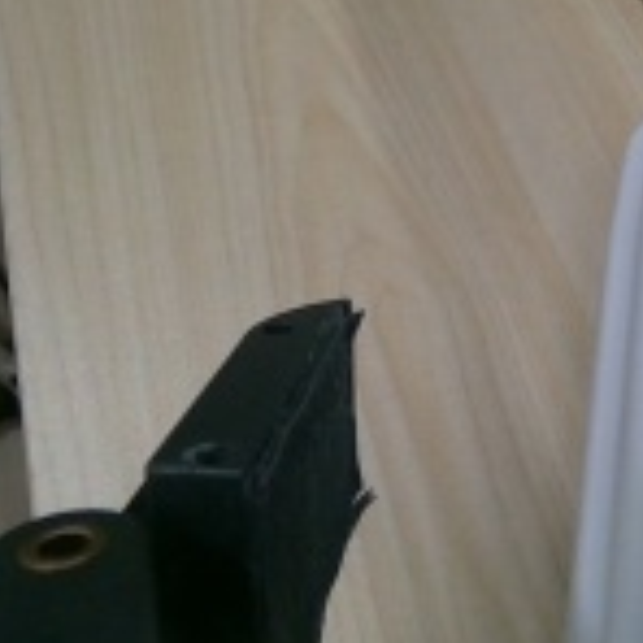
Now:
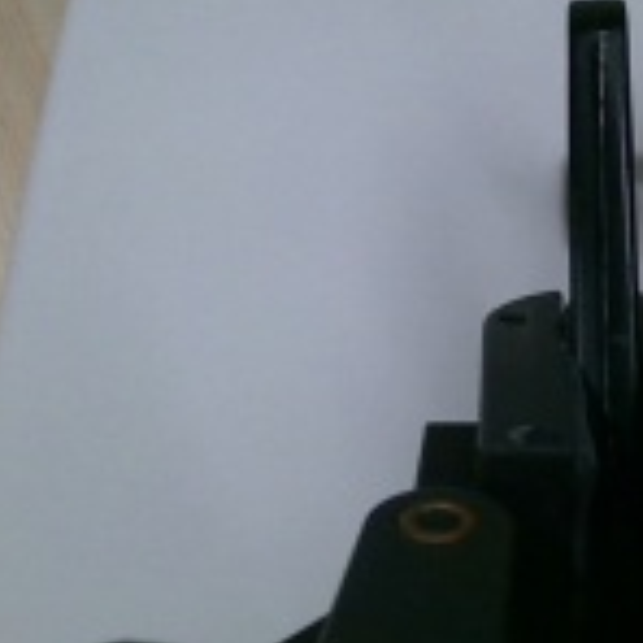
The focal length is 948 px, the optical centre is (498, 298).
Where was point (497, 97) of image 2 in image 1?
out of view
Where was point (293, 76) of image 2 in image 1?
out of view
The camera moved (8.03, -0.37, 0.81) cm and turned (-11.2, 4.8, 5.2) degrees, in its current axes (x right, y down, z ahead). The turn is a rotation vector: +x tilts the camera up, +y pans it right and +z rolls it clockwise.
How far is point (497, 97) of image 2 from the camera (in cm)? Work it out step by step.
Match in image 1: out of view, so can't triangulate
Estimated depth ≈ 14.6 cm
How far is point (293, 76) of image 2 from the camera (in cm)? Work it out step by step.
Match in image 1: out of view, so can't triangulate
Estimated depth ≈ 14.6 cm
